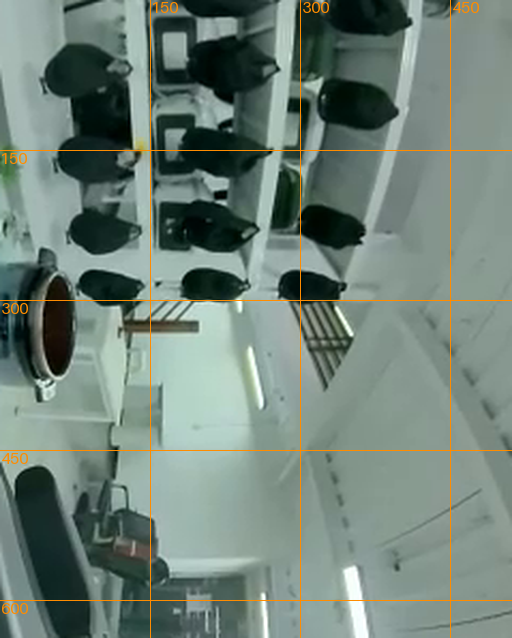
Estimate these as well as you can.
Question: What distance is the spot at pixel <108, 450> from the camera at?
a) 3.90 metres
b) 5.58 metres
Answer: a

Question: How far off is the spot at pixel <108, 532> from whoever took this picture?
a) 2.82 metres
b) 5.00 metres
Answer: a

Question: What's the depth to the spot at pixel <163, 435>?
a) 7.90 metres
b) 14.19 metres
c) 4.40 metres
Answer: c

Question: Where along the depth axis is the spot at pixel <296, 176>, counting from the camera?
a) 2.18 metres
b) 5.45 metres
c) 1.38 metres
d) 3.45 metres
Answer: c

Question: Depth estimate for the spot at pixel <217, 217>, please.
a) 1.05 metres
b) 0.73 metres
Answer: a

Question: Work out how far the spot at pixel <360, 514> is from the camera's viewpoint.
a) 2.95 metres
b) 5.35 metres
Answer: a

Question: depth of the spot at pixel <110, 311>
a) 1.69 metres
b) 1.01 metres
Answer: a

